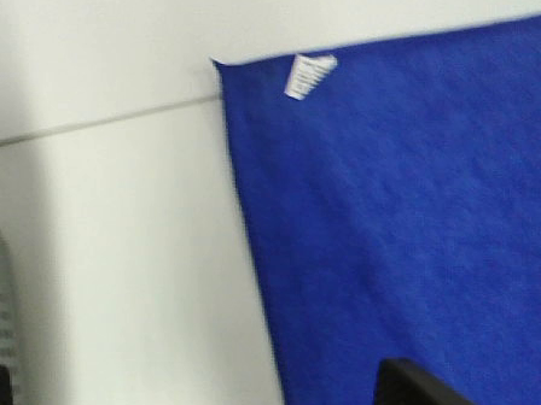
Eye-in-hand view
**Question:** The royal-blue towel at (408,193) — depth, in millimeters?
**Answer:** 381 millimeters

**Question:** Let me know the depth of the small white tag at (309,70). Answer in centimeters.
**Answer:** 39.6 centimeters

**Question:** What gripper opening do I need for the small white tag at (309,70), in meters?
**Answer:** 0.022 meters

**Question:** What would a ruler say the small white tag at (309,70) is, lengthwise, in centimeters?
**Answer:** 3.3 centimeters

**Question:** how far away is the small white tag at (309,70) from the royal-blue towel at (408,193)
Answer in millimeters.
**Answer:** 103 millimeters

